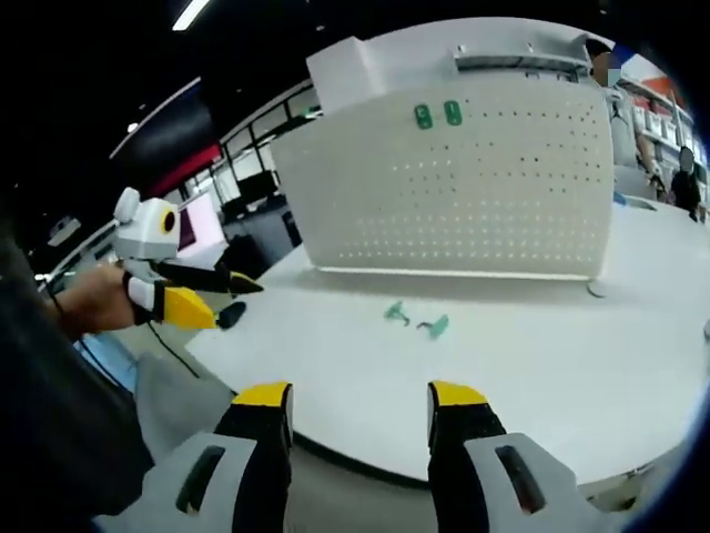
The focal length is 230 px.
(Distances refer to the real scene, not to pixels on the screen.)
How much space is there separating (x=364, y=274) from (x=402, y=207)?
19.8 cm

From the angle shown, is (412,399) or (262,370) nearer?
(412,399)

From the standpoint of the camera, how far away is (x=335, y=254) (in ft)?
1.94

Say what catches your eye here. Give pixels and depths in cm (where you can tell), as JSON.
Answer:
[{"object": "black oval mouse", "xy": [231, 314], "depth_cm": 53.7}, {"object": "glossy white tabletop", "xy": [555, 366]}, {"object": "white upright pegboard panel", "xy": [466, 183], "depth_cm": 35.3}]

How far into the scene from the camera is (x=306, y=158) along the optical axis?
1.530 feet

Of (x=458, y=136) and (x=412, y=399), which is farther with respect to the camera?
(x=458, y=136)

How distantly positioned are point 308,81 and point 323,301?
3933 millimetres

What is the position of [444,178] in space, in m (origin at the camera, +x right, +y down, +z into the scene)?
(0.148, -0.168, 0.367)

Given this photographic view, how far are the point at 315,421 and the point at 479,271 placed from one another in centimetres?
39.9

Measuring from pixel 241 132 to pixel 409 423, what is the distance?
5403 millimetres

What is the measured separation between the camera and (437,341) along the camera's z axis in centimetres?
33.5

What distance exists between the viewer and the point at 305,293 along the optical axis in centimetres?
56.5

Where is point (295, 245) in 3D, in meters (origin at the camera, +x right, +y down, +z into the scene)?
(-0.662, -0.301, 2.377)

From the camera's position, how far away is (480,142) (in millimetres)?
300

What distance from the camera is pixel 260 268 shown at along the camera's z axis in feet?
8.74

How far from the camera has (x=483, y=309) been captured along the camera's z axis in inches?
14.14

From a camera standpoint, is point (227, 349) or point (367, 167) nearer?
point (367, 167)

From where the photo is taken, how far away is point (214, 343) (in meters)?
0.48
